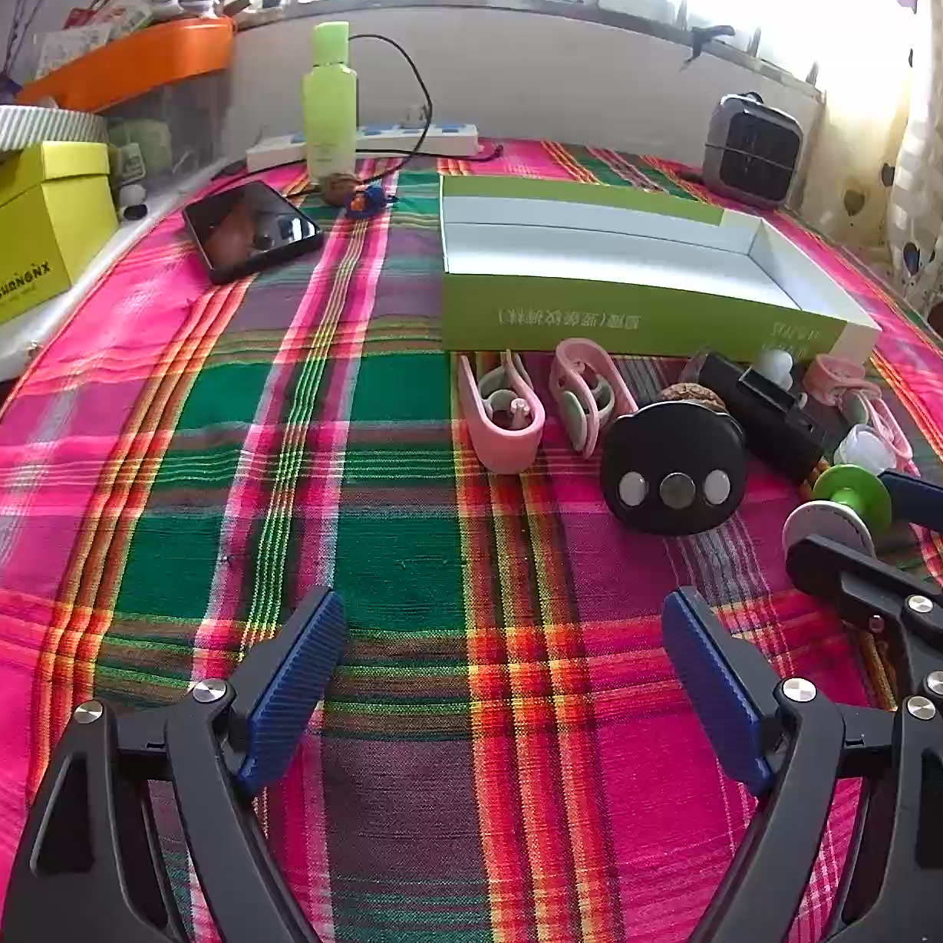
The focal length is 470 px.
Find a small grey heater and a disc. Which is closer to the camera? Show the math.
Small grey heater: pixel (752, 150), depth ≈ 39.4 cm
Disc: pixel (671, 468), depth ≈ 13.3 cm
Compare the depths: 13.3 < 39.4
Answer: disc
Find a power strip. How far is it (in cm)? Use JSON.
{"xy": [380, 141], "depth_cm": 39.2}
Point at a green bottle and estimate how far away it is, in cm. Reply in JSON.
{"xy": [328, 100], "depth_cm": 28.3}
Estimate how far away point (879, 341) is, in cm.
26.5
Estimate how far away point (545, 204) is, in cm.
27.3
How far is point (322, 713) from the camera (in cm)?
10.0
